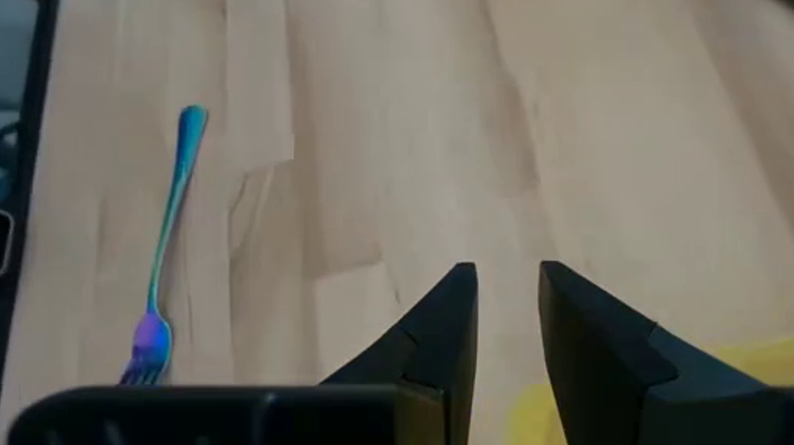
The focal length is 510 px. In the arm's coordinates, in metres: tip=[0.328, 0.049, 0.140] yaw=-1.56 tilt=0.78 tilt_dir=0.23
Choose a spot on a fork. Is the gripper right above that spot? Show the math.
Fork: at (153, 336)
Going straight down, the gripper lands at: (552, 349)
Offset right in the image ≈ -0.220 m
Offset up in the image ≈ 0.009 m
Image right, in the arm's axes = (cos(yaw), sin(yaw)) = (cos(-1.56), sin(-1.56)) = (0.011, -1.000)
Image up, in the arm's axes = (-sin(yaw), cos(yaw)) = (1.000, 0.011)
Move = offset right × image right + offset up × image up = -0.220 × (0.011, -1.000) + 0.009 × (1.000, 0.011) = (0.007, 0.220) m
New position = tip + move = (0.328, 0.049) + (0.007, 0.220) = (0.335, 0.269) m
Distance to move = √(0.007² + 0.220²) = 0.220 m
Lined up (within 0.02 m)? 0.220 ≥ 0.02, so no
